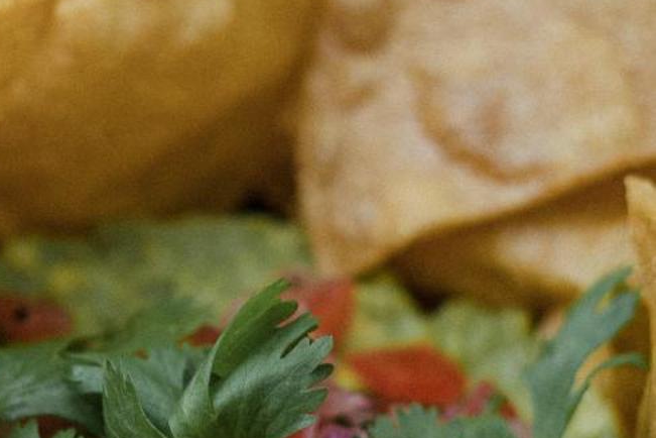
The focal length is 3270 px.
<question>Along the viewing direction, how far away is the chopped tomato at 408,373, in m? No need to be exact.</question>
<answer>0.43 m</answer>
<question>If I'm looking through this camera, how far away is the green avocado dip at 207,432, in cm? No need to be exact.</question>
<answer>38 cm</answer>
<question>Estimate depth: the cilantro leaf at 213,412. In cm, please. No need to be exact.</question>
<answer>38 cm</answer>
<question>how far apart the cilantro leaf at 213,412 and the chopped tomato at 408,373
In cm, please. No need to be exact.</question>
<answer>6 cm</answer>
